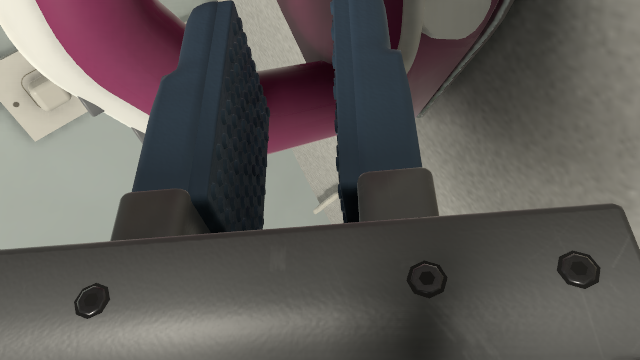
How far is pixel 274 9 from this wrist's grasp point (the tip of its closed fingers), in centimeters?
26.7

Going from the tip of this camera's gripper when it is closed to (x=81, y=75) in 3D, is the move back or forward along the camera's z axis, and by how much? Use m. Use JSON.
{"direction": "forward", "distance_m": 0.018}

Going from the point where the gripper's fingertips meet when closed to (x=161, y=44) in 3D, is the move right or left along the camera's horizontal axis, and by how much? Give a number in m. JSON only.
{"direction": "left", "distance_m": 0.040}

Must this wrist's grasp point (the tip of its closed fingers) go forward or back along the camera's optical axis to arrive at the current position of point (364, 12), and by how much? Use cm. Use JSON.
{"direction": "back", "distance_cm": 2.4}

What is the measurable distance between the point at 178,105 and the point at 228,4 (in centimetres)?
3.0

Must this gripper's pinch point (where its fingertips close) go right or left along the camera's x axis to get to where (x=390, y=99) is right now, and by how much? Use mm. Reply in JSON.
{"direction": "right", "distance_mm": 18}

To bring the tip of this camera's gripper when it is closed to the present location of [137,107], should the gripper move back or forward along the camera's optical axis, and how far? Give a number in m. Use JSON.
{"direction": "forward", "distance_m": 0.034}

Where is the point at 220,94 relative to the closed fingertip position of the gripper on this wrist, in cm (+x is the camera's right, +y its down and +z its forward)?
(-1.3, 1.4, -3.1)

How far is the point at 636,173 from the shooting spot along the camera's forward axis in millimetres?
184

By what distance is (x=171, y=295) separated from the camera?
2.63 inches

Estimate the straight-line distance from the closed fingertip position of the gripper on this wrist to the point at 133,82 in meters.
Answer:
0.054

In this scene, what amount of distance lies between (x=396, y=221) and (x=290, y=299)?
0.056 feet

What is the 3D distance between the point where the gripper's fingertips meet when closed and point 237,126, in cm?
3.2

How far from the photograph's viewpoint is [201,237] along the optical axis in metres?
0.071

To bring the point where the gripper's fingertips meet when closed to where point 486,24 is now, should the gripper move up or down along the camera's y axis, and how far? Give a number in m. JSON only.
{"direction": "up", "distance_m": 0.028}

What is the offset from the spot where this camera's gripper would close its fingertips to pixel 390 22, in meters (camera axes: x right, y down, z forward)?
(0.028, -0.020, 0.036)

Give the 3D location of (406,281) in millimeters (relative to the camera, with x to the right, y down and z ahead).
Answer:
(11, 12, 64)

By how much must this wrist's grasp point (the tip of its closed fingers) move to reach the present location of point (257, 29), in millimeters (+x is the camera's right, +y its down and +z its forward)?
(-46, -95, 305)

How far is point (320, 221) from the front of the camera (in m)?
0.840

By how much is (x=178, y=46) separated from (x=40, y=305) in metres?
0.105
